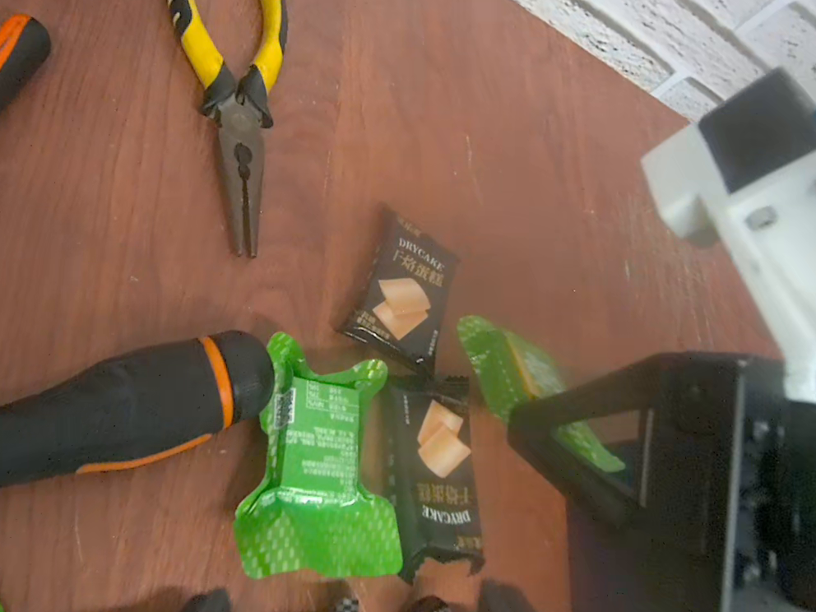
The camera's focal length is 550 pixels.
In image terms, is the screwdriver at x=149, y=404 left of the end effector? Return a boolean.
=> True
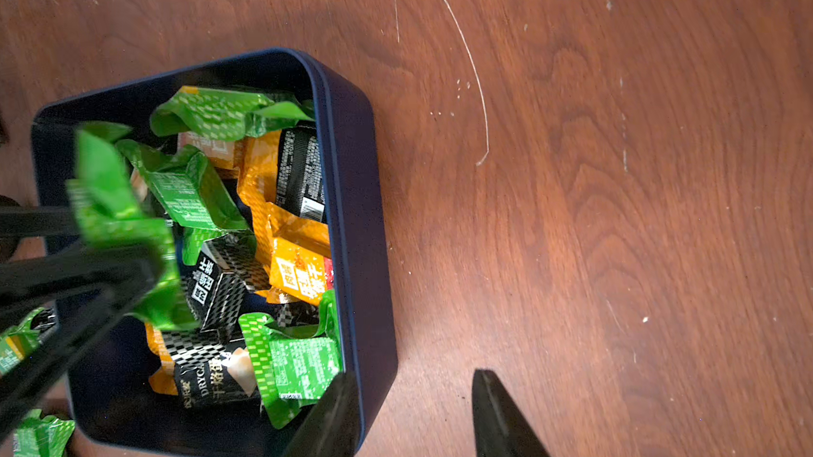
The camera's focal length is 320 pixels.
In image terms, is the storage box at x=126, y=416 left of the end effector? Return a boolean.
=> True
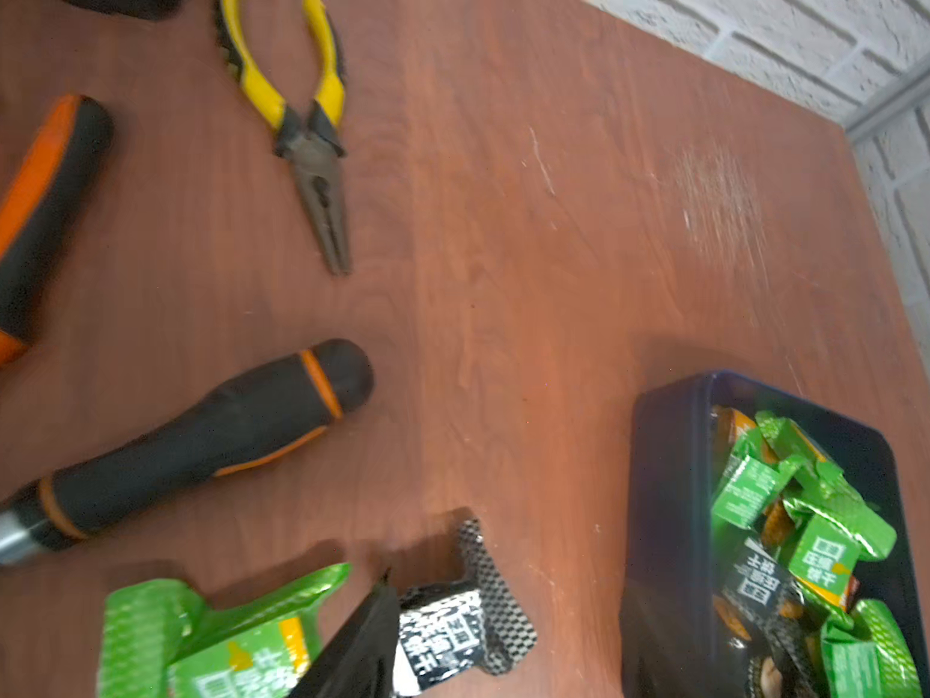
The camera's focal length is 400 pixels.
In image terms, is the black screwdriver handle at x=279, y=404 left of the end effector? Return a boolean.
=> True
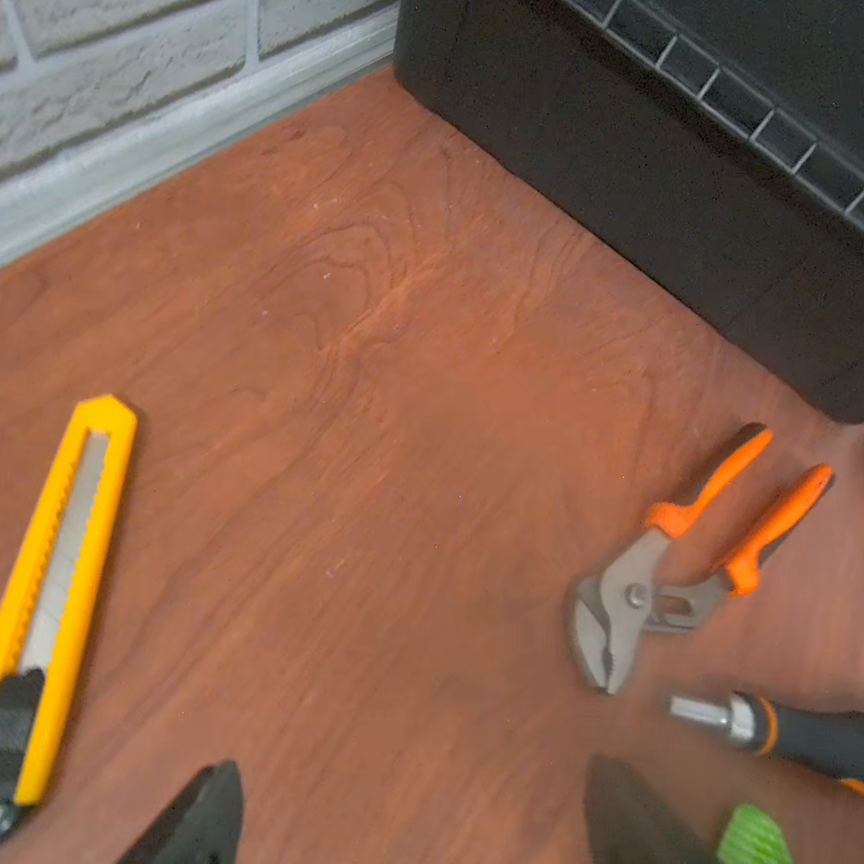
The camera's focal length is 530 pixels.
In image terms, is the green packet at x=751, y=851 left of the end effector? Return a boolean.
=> False
